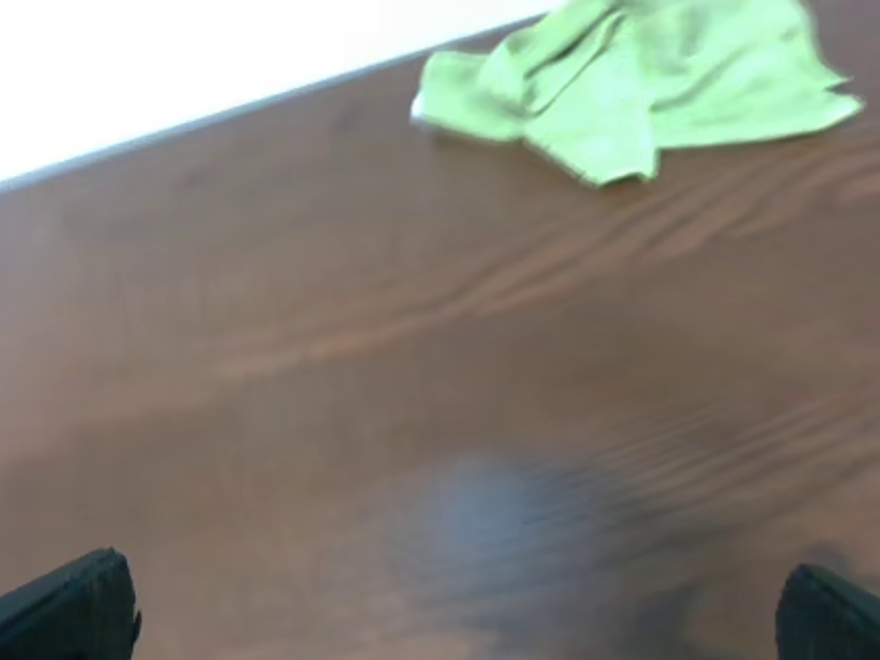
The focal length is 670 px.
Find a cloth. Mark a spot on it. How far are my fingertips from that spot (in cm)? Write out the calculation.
Where the fingertips would meet: at (450, 610), depth: about 9.5 cm
Cloth: at (632, 78), depth: about 44.7 cm
Forward = object depth - fingertip depth = 44.7 - 9.5 = 35.2 cm
Right of the fingertips: about 12.3 cm
Down from the fingertips: about -22.9 cm
Total distance = sqrt(forward^2 + right^2 + down^2) = sqrt(35.2^2 + 12.3^2 + (-22.9)^2) = 43.8 cm
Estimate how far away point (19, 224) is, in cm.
56.2
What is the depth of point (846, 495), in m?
0.277
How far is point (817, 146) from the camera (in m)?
0.419
